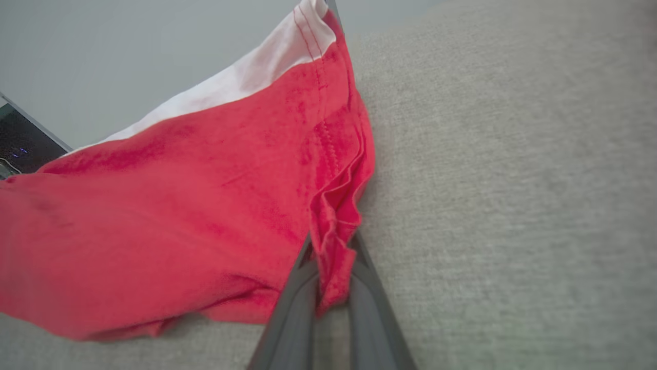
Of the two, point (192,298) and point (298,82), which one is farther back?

Point (298,82).

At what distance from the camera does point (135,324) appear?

Approximately 0.100 metres.

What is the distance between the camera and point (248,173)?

Approximately 0.131 metres.

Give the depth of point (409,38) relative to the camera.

Approximately 0.193 metres.

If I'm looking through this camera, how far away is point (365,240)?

Approximately 0.094 metres.

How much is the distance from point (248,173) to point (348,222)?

Approximately 0.066 metres.

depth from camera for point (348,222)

Approximately 0.092 metres.

